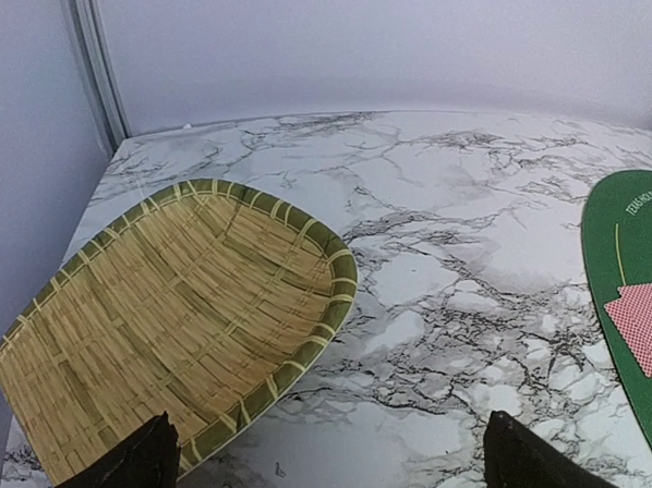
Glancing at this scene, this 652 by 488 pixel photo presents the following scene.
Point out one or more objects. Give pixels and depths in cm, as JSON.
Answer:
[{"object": "basket", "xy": [179, 308], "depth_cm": 21.0}]

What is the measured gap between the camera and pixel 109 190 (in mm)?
310

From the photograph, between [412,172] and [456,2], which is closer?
[412,172]

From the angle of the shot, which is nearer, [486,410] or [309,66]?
[486,410]

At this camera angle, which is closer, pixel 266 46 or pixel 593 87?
pixel 266 46

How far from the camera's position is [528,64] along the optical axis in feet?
1.306

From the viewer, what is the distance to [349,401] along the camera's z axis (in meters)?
0.177

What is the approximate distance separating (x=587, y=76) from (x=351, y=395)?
0.541 m

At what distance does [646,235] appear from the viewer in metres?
0.260

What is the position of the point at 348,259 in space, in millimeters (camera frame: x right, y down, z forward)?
(12, 8, 198)

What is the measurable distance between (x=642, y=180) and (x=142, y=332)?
52.9 cm

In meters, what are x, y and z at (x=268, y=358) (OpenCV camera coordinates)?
(-0.028, 0.056, 0.173)

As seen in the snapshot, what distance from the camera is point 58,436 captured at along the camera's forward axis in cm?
13.2

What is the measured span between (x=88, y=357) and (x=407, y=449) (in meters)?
0.179

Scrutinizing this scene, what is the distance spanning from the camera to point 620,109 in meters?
0.445

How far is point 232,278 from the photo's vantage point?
0.739 feet

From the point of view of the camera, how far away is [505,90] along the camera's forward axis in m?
0.427

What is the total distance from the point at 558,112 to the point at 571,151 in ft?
0.422
